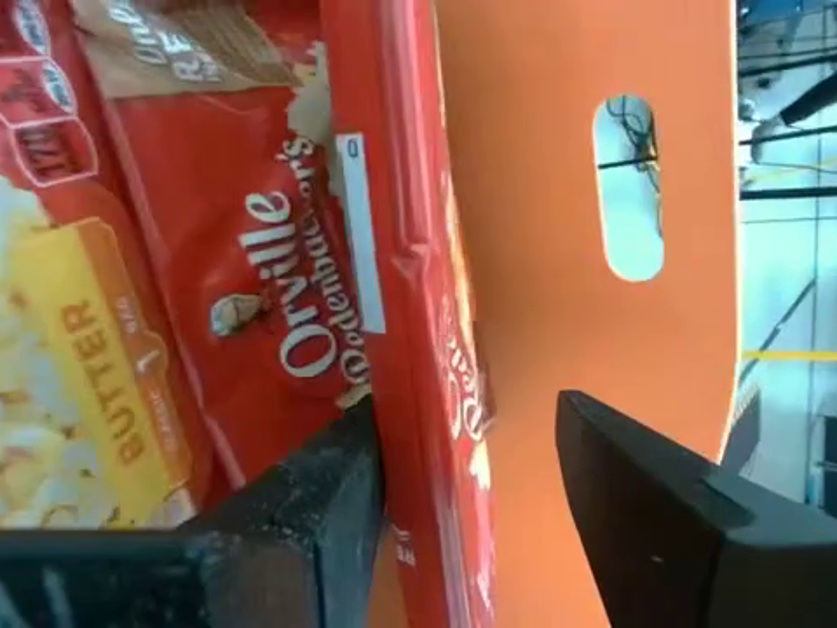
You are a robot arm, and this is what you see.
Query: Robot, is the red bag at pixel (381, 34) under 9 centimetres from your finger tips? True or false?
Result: True.
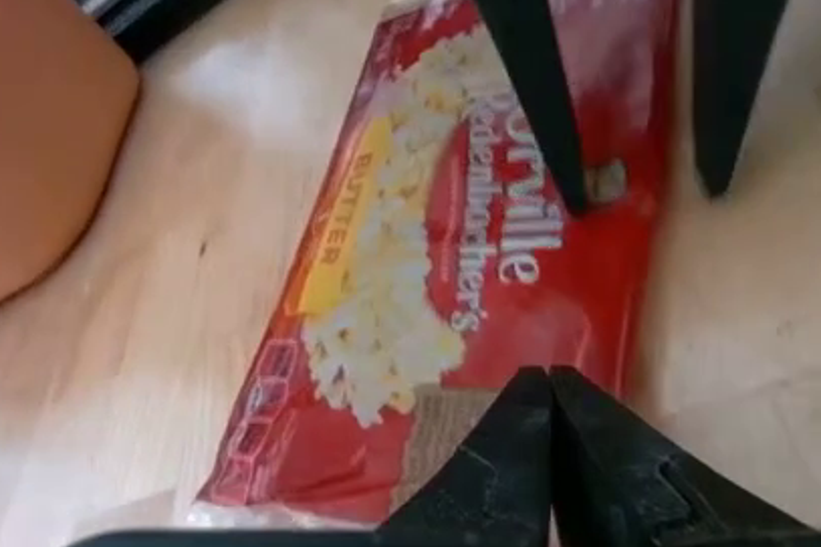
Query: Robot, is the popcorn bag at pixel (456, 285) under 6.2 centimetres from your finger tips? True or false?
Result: True.
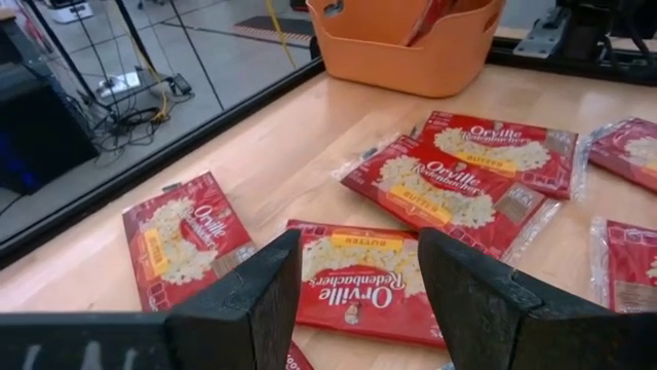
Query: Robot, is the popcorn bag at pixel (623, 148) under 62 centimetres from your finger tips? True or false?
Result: True.
